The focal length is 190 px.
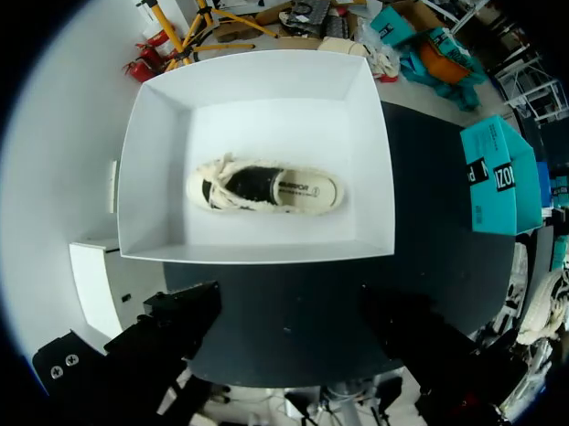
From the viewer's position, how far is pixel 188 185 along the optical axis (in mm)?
297

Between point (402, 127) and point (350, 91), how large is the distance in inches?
5.95

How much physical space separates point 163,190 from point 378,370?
665 millimetres

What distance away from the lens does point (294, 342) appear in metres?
0.338

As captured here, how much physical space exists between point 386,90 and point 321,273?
1552 mm

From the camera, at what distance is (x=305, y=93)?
1.077 feet

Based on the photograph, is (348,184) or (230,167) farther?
(348,184)

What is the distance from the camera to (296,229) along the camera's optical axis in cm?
34.3

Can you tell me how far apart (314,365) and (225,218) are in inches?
14.87

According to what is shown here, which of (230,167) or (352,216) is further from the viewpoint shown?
(352,216)

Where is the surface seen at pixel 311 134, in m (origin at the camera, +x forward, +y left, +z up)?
(0.343, -0.050, 0.148)

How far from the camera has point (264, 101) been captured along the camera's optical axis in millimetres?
345

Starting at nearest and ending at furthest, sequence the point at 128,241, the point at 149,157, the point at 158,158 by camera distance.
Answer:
the point at 128,241 → the point at 149,157 → the point at 158,158

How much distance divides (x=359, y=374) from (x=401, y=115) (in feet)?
2.102

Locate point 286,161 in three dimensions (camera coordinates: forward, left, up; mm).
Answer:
(343, -4, 94)

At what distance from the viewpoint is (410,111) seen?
346mm

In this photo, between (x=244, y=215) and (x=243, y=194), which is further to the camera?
(x=244, y=215)

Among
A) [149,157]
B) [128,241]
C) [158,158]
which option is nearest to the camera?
[128,241]

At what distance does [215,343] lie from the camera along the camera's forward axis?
34.0 centimetres

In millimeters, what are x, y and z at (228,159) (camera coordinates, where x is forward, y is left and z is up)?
(286, 88, 84)

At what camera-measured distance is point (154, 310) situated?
0.181 feet

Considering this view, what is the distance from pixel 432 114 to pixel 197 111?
1.783 m

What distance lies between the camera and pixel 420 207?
342 mm
